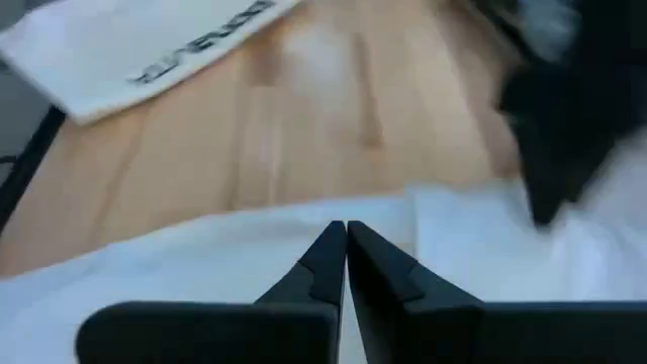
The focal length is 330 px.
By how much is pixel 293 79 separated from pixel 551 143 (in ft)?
0.802

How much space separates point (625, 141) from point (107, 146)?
353 millimetres

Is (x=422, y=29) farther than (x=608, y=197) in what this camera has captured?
Yes

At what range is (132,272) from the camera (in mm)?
226

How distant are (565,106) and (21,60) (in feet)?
1.460

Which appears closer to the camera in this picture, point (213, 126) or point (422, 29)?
point (213, 126)

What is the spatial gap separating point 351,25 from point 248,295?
33.2 centimetres

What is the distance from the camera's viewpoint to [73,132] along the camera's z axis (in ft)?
0.964

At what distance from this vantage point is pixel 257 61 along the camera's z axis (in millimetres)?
356

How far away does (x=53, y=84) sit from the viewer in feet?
0.994

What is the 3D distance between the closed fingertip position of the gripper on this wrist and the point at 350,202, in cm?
15.2

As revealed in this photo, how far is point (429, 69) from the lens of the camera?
35.7 cm

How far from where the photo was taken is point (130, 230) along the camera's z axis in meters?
0.244

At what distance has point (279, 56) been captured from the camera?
1.188 feet

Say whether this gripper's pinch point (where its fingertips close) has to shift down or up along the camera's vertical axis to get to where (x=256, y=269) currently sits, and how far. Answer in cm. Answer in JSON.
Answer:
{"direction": "down", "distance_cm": 4.1}

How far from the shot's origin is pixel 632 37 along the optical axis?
0.176m

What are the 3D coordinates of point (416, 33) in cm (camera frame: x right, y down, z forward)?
(11.2, -17.9, 39.3)

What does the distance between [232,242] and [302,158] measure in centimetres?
9.3

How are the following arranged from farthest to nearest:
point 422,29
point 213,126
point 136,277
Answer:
point 422,29, point 213,126, point 136,277

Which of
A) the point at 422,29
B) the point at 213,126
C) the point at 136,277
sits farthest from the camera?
the point at 422,29

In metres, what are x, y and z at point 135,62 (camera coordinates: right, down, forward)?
(-0.189, -0.122, 0.331)

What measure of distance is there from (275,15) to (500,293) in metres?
0.363

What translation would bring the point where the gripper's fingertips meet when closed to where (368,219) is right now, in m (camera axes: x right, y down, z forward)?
(0.025, 0.010, 0.143)

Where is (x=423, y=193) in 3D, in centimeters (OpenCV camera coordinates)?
(8.2, 0.9, 26.8)

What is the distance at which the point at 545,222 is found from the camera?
0.693 feet

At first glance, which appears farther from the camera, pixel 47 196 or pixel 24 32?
pixel 24 32

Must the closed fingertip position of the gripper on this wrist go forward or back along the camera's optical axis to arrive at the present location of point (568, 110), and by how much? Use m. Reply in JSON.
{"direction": "forward", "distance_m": 0.048}
